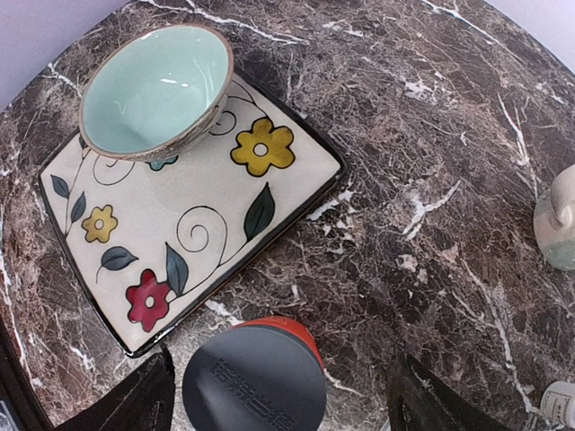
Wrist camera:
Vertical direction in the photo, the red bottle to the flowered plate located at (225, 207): up.
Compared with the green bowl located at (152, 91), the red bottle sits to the right in the photo.
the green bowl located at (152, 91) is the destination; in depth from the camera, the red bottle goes farther
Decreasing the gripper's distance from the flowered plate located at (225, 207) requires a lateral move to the left.
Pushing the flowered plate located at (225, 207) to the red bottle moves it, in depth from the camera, closer
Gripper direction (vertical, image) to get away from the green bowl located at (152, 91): down.
